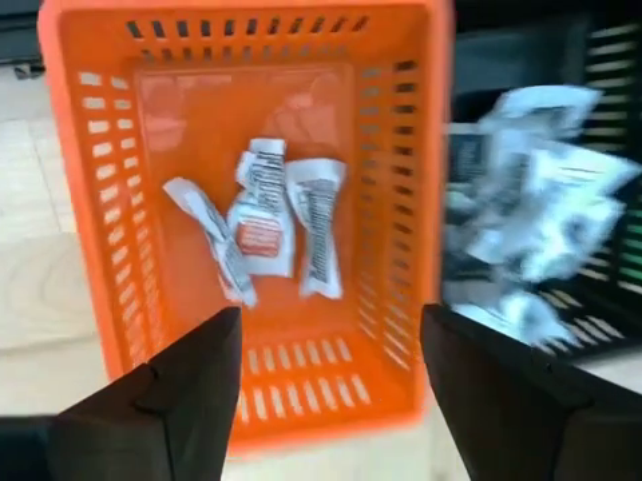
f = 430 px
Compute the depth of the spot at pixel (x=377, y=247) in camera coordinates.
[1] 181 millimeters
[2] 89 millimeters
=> [1] 181 millimeters
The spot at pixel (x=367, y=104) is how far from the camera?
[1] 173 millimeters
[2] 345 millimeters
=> [1] 173 millimeters
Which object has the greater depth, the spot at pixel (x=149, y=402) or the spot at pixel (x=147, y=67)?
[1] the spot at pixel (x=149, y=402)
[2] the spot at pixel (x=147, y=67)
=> [2] the spot at pixel (x=147, y=67)
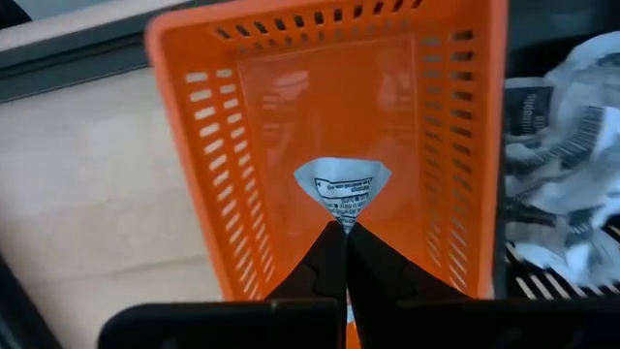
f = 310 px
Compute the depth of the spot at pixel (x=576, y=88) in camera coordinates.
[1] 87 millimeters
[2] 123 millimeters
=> [2] 123 millimeters
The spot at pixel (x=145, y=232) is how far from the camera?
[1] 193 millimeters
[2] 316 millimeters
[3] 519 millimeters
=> [1] 193 millimeters
